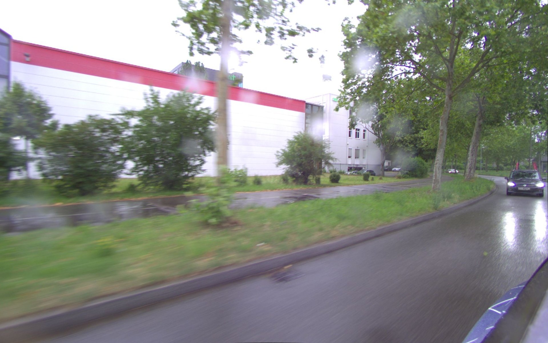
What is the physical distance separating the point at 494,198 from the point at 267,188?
12198mm

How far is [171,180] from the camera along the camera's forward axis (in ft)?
42.7

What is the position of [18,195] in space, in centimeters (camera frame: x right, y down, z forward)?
(-828, 84, 932)

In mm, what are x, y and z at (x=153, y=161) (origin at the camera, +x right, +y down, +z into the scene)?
(-5110, -273, 12360)

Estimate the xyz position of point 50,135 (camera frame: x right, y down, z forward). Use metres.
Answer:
(-7.86, -1.10, 10.10)

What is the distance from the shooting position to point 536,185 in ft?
56.4

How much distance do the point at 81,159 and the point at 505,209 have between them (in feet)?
52.5

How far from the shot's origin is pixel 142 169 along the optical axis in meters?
13.2

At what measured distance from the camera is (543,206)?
11.9 meters

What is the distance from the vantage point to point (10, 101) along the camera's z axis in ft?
47.1

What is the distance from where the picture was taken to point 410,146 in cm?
5153

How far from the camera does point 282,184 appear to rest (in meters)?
16.8

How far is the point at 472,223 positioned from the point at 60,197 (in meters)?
13.1

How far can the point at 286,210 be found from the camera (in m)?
8.87

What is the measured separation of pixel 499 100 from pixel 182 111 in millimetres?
24045

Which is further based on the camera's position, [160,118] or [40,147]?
[160,118]

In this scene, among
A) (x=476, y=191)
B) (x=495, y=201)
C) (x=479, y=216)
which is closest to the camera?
(x=479, y=216)

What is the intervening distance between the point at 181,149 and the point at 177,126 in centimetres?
140

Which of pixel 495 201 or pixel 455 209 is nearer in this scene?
pixel 455 209

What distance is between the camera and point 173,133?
11683mm

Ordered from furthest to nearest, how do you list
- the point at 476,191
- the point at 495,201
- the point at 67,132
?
the point at 476,191 → the point at 495,201 → the point at 67,132

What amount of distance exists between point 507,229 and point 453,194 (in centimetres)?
776

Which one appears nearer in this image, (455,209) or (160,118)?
(455,209)
